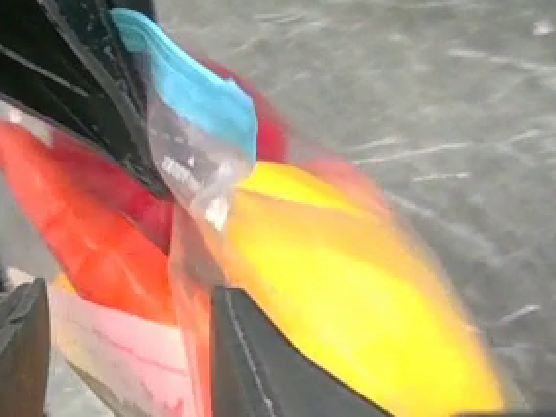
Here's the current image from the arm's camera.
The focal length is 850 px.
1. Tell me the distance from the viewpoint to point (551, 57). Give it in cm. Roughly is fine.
~64 centimeters
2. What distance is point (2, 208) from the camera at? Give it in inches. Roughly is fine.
~24 inches
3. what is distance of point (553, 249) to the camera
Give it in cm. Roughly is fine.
~58 centimeters
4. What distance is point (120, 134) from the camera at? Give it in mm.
~252 millimeters
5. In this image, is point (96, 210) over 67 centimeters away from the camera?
no
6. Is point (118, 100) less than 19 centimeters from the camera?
no
